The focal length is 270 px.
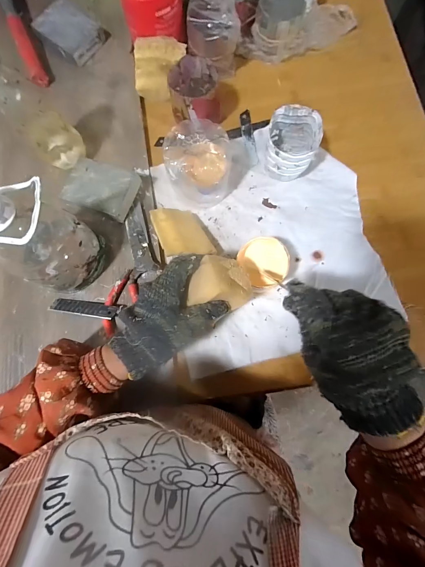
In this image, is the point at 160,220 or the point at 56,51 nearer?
the point at 160,220

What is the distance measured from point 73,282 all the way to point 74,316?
51 mm

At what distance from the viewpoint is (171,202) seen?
0.418 metres

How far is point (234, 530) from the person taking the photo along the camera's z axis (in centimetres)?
17.4

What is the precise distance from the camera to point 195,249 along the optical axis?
13.88 inches

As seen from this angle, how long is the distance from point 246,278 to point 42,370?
218mm

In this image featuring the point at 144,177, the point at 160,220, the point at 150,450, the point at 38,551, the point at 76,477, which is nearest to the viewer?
the point at 38,551

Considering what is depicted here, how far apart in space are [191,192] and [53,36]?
1.107 feet

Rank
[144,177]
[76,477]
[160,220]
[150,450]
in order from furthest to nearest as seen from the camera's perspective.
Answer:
1. [144,177]
2. [160,220]
3. [150,450]
4. [76,477]

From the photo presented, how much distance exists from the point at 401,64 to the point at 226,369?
1.738ft

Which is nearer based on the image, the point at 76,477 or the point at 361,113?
the point at 76,477

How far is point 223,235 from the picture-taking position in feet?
1.314

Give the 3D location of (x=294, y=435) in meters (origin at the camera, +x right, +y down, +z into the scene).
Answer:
(0.341, 0.633, 1.139)

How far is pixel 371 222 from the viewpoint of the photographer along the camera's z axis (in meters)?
0.407

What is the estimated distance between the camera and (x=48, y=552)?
0.469 ft

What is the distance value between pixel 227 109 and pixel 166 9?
0.466ft

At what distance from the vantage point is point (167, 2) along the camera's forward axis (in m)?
0.360

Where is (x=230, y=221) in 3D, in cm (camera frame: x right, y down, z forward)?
(2.6, -9.1, 40.4)

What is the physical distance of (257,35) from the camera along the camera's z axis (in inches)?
16.67

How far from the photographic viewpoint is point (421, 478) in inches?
8.22

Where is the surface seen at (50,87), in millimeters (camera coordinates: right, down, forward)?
(-259, -314, 440)

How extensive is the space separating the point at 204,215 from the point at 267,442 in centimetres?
35.6

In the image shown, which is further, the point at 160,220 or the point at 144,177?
the point at 144,177
